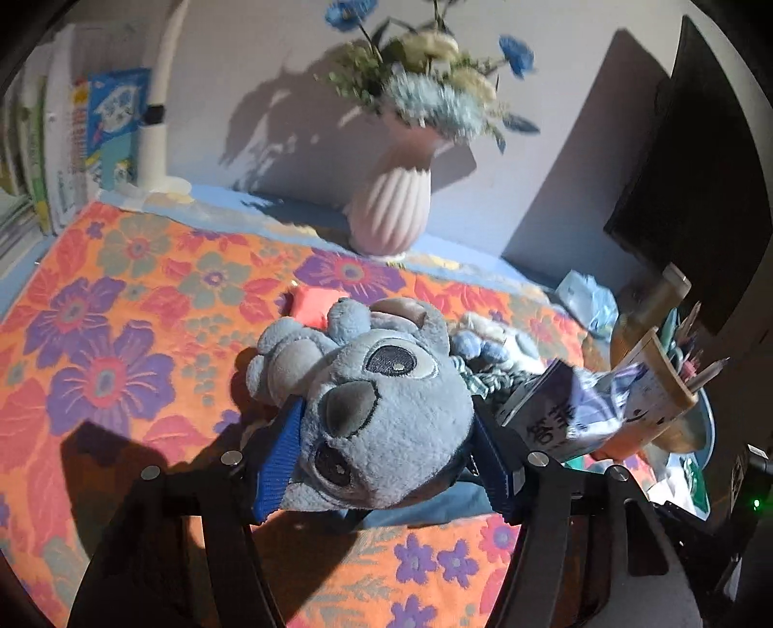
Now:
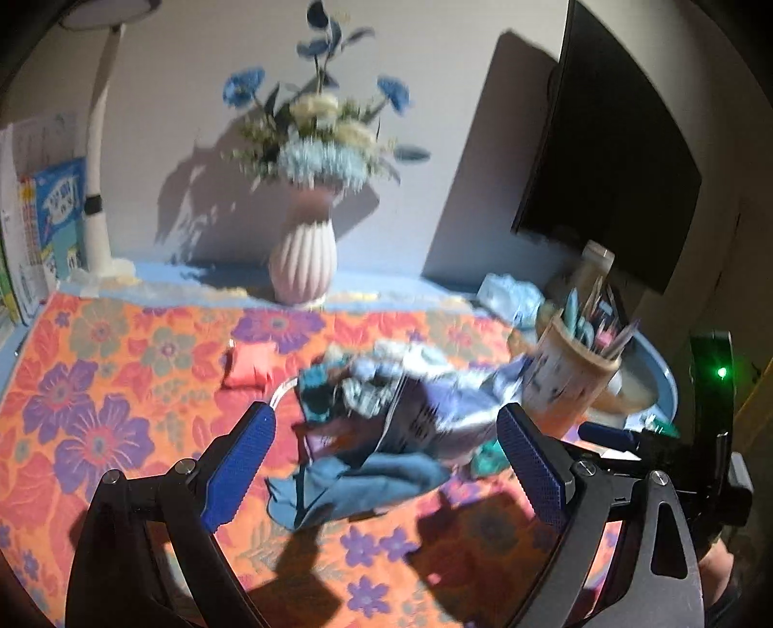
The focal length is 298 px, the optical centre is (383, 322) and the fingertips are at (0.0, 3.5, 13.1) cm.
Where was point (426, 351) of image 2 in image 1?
[520, 338]
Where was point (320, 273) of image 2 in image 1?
[409, 225]
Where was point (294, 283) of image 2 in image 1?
[379, 230]
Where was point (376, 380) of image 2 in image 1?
[478, 361]
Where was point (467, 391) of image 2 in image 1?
[591, 395]
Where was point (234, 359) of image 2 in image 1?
[297, 301]
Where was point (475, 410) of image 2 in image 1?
[598, 419]
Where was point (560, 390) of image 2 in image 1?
[642, 412]
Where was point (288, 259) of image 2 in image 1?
[376, 202]
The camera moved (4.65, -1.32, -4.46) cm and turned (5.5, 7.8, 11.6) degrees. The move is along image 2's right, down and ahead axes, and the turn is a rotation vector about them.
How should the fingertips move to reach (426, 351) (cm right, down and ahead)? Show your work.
Same point in image 1: (520, 338)
Lens distortion: too large to triangulate
Depth ~ 29.7 cm
Right of the camera = (x - centre x) * depth / focal length = (426 - 383) * 29.7 / 298 = 4.3 cm
Down from the camera = (y - centre y) * depth / focal length = (351 - 322) * 29.7 / 298 = 2.9 cm
From the fingertips = (right, down, depth) - fingertips = (4.3, 2.9, 29.7) - (0.0, 3.5, 13.1) = (4.3, -0.6, 16.6) cm
Between the fingers? no
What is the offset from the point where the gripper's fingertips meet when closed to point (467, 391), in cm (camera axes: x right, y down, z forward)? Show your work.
Same point in image 1: (591, 395)
Lens distortion: too large to triangulate
Depth ~ 18.4 cm
Right of the camera ~ 5.5 cm
Down from the camera ~ 4.5 cm
From the fingertips = (right, down, depth) - fingertips = (5.5, 4.5, 18.4) - (0.0, 3.5, 13.1) = (5.5, 1.0, 5.3) cm
Between the fingers? no
